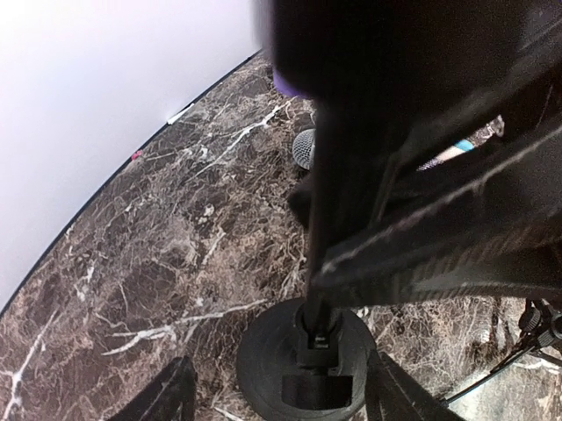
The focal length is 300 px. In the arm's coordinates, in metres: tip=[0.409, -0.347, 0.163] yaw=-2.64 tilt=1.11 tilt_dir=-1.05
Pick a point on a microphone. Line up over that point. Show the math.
Microphone: at (303, 144)
Going straight down, the gripper lands at: (282, 375)
Offset right in the image ≈ 0.025 m
Offset up in the image ≈ 0.254 m
Image right, in the arm's axes = (cos(yaw), sin(yaw)) = (cos(-2.64), sin(-2.64)) = (-0.877, -0.481)
Image up, in the arm's axes = (-sin(yaw), cos(yaw)) = (0.481, -0.877)
Move = offset right × image right + offset up × image up = 0.025 × (-0.877, -0.481) + 0.254 × (0.481, -0.877) = (0.100, -0.235) m
Goal = tip + move = (0.409, -0.347) + (0.100, -0.235) = (0.509, -0.582) m
Distance to move = √(0.100² + (-0.235)²) = 0.255 m
Lined up before the move (within 0.02 m)? 0.255 ≥ 0.02, so no
